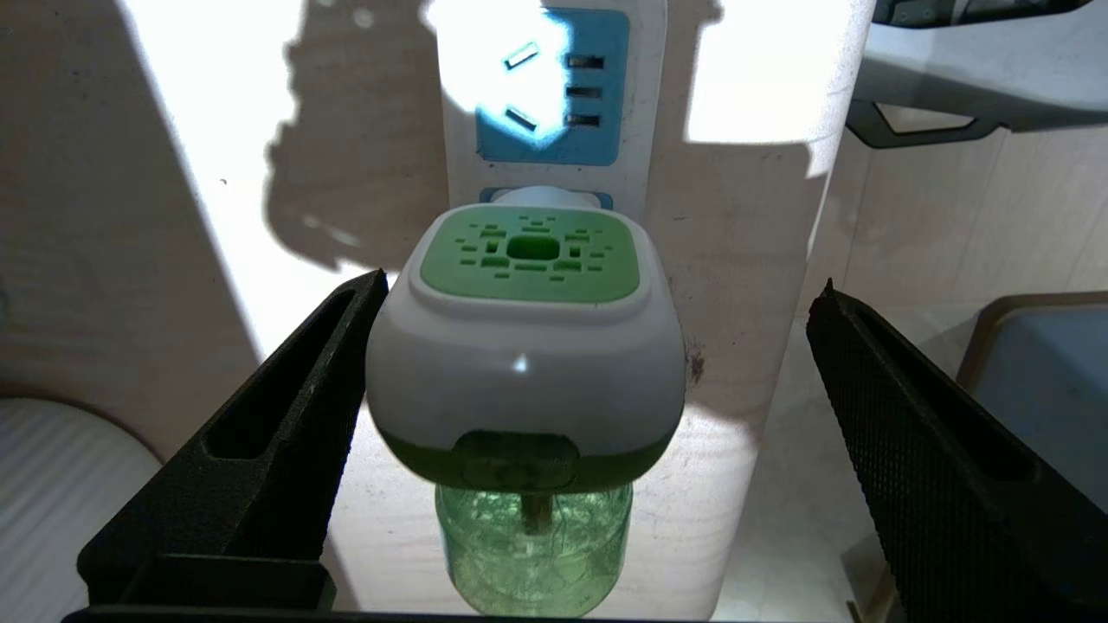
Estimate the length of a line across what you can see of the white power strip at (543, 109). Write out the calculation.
Real size ≈ 5.0 cm
Edges: (443, 109), (655, 109)
Size in pixels = 655 − 443 = 212 px
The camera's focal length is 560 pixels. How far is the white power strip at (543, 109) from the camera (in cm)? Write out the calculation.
Depth = focal length × real size / size in pixels = 560 × 5.0 / 212 = 13.2 cm
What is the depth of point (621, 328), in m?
0.082
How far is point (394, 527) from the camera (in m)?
0.273
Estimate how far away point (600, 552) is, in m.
0.119
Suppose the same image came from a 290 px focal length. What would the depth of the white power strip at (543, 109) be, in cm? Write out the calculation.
Depth = focal length × real size / size in pixels = 290 × 5.0 / 212 = 6.8 cm
